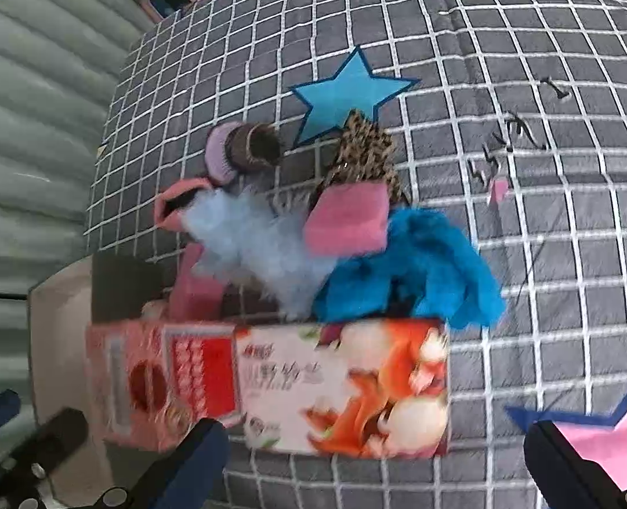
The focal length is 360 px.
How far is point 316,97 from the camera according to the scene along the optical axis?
341 millimetres

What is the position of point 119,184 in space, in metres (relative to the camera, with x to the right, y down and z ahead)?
(-0.277, -0.109, 0.451)

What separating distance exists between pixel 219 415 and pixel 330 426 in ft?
0.255

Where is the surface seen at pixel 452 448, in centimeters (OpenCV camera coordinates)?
(10.1, 14.4, 22.4)

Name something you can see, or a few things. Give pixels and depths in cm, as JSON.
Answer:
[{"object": "bright blue cloth", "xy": [417, 269], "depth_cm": 20.2}, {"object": "pink sponge", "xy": [347, 218], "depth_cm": 20.0}, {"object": "floral tissue box", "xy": [347, 386], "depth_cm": 20.8}]

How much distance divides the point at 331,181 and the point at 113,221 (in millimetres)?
346

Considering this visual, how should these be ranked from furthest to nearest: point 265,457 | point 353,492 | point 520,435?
1. point 265,457
2. point 353,492
3. point 520,435

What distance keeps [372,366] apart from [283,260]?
0.088m

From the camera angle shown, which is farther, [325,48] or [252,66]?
[252,66]

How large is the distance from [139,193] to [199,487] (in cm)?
42.2

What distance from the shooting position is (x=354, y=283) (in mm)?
230

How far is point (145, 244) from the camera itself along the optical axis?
0.401 meters

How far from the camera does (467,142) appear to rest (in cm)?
26.9

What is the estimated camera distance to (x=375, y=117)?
30.9 centimetres

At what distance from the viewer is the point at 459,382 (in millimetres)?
237

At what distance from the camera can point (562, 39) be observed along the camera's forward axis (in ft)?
0.813

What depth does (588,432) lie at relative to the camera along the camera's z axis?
184 mm

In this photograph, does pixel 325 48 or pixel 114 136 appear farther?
pixel 114 136
